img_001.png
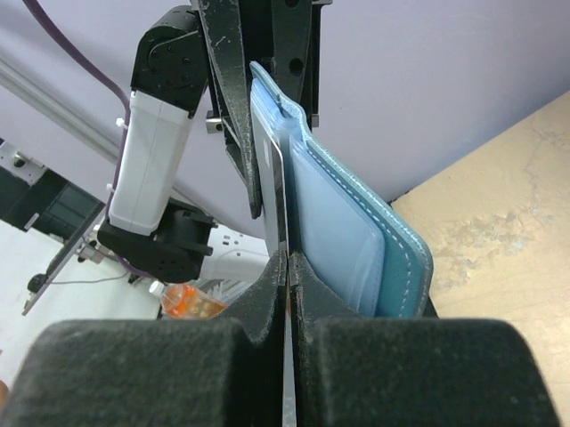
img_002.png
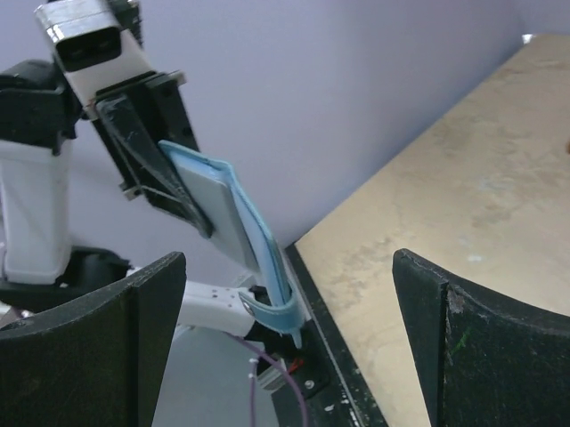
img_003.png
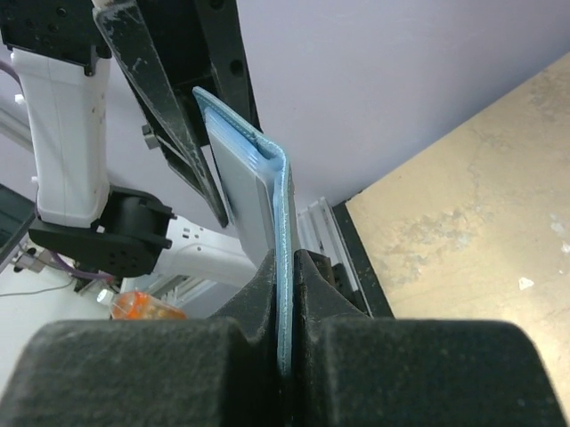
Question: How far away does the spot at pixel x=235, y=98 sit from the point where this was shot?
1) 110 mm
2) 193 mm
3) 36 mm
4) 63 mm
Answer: 2

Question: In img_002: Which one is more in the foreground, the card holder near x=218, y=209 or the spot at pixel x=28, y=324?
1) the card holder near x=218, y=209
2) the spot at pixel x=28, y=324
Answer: 2

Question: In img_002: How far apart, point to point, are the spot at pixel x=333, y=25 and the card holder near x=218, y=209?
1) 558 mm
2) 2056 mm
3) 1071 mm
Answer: 1

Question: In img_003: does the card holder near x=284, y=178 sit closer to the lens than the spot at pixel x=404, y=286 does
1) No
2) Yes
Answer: 2

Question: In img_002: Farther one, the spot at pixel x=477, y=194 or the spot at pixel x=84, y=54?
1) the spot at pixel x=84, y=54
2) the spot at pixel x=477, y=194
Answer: 2

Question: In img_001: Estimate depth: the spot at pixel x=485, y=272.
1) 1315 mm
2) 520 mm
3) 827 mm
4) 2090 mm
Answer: 2

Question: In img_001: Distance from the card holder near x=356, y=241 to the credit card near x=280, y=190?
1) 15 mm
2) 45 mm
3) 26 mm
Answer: 2

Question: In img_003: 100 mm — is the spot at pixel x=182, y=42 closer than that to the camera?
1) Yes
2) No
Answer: 2

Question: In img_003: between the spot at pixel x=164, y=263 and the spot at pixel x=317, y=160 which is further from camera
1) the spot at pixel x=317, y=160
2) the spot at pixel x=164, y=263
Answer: 1

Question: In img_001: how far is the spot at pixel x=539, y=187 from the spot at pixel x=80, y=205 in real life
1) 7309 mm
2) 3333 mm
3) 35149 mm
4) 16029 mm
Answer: 2

